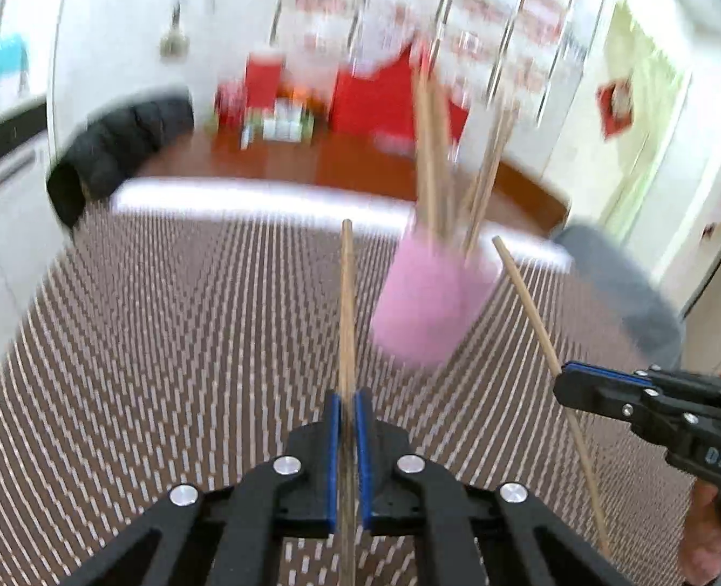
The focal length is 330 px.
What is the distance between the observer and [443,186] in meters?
0.25

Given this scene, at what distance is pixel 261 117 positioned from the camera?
0.77 meters

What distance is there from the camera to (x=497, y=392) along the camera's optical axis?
27.3 centimetres

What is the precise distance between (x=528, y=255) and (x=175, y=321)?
545mm

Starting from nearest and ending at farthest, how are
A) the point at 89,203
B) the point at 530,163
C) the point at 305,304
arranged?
1. the point at 305,304
2. the point at 89,203
3. the point at 530,163

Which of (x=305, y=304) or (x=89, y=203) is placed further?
(x=89, y=203)

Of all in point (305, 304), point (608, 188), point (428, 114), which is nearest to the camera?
point (428, 114)

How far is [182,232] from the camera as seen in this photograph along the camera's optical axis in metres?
0.33

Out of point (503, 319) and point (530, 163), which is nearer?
point (503, 319)

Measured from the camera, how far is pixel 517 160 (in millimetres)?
1249

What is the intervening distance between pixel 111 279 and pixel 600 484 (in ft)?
1.63

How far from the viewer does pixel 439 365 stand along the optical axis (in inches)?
10.93

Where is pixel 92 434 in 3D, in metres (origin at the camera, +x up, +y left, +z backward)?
(-0.087, 0.170, -0.146)

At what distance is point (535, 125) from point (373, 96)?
30.85 inches

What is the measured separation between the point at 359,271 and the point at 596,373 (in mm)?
261

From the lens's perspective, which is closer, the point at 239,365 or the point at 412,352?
the point at 239,365

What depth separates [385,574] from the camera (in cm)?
13.8

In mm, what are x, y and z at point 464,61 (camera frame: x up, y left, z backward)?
(838, -383, -942)

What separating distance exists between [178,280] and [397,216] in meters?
0.33

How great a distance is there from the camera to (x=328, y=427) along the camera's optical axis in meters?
0.10

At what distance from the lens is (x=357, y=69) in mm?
777

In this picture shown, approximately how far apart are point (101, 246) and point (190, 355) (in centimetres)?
18.3

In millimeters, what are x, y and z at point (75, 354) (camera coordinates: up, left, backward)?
(-42, 213, -178)
